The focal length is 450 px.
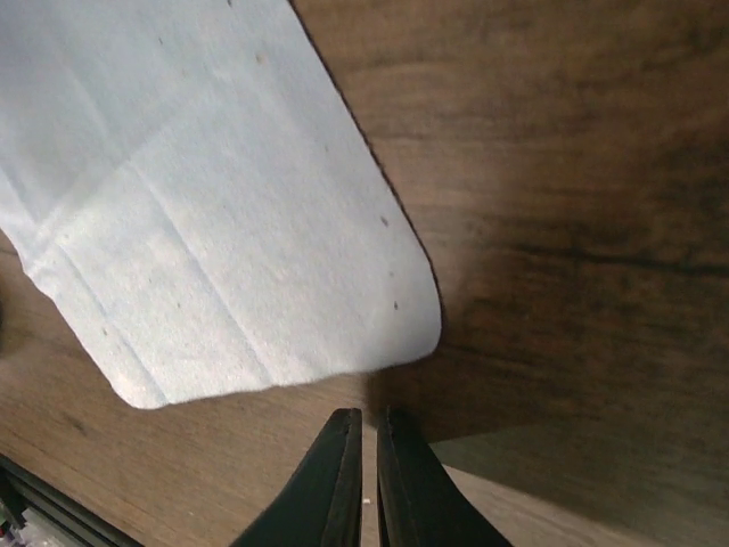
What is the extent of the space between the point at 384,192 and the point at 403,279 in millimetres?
16

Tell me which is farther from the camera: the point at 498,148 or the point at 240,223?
the point at 240,223

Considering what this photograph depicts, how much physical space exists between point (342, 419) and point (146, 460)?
0.137 meters

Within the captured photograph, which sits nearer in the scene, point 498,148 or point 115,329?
point 498,148

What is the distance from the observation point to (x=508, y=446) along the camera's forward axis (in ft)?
0.272

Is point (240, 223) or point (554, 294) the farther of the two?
point (240, 223)

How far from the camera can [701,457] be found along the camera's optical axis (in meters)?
0.066

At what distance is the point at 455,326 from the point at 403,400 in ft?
0.077

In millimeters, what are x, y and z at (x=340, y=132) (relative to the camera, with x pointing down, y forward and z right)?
(-23, 71, -4)

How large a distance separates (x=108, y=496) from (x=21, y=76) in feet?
0.699

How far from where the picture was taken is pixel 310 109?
72 millimetres

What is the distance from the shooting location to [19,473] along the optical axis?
0.316 metres

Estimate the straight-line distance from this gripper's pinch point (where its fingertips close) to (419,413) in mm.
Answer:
13

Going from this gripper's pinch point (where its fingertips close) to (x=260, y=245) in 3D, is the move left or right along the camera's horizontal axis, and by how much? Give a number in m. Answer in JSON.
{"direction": "left", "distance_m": 0.023}

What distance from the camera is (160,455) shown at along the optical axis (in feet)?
0.560

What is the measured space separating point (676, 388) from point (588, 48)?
0.048 metres

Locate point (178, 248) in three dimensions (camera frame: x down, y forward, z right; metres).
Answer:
(-0.006, 0.106, -0.044)

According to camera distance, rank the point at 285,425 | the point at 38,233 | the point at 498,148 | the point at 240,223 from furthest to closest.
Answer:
the point at 38,233 → the point at 285,425 → the point at 240,223 → the point at 498,148

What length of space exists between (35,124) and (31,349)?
0.120m

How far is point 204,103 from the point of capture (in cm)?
8.3

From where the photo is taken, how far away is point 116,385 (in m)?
0.161

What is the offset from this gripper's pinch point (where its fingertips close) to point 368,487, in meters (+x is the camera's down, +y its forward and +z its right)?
(0.019, 0.015, 0.000)

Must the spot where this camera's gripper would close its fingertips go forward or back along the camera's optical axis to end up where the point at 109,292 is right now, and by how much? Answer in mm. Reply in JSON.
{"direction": "forward", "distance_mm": 38}

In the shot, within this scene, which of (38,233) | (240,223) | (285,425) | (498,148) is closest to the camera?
(498,148)

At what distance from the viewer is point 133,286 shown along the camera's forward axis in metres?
0.124

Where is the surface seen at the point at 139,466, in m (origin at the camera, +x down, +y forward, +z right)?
(0.083, 0.188, -0.095)

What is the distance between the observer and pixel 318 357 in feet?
0.323
